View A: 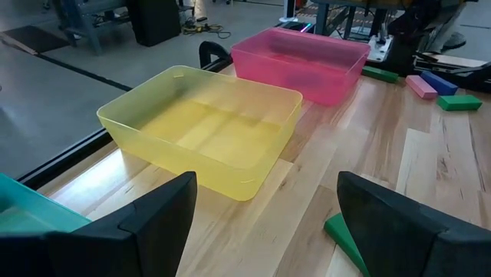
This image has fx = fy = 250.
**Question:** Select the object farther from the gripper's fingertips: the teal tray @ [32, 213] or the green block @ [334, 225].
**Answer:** teal tray

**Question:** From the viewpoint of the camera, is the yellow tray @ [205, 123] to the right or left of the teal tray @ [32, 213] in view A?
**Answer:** right

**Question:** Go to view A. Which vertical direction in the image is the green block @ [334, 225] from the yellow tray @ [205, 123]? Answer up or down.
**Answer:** down

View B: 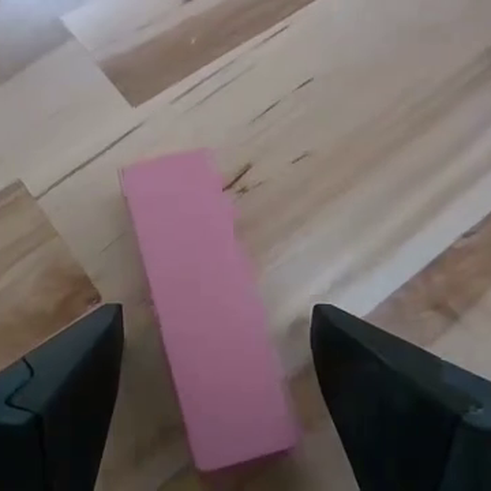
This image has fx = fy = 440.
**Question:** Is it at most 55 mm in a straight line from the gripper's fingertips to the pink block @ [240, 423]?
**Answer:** Yep.

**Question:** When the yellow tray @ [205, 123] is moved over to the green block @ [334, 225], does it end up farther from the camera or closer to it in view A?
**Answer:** closer

